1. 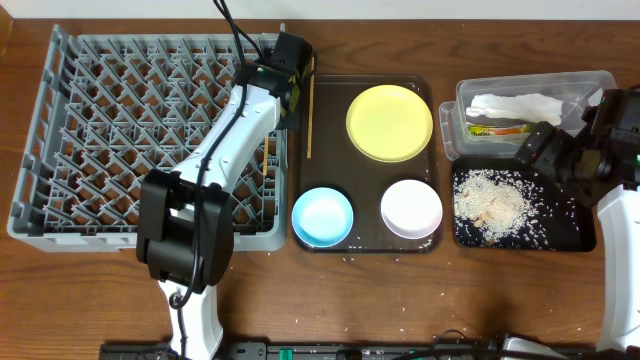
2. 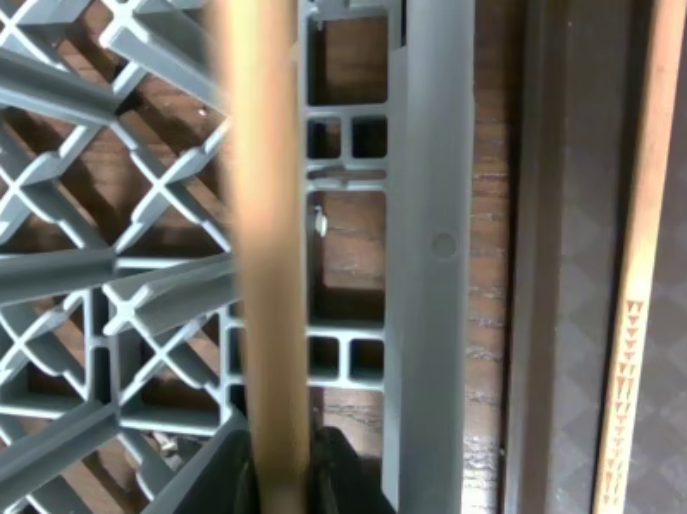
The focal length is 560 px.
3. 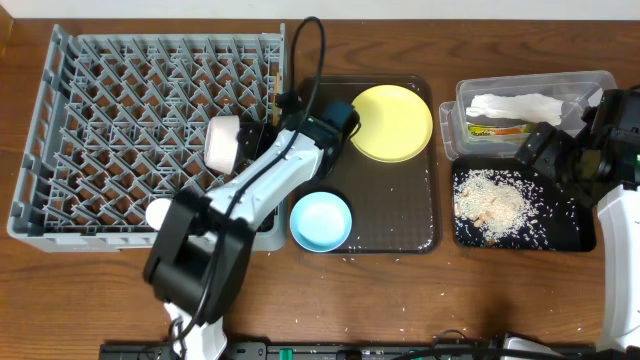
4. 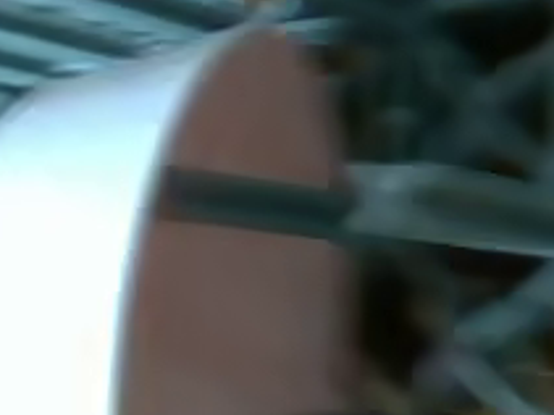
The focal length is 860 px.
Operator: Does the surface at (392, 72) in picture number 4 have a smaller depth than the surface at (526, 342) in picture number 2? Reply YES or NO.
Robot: NO.
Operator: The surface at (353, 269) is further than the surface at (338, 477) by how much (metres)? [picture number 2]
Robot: 0.102
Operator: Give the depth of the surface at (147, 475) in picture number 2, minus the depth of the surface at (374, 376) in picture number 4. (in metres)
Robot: -0.041
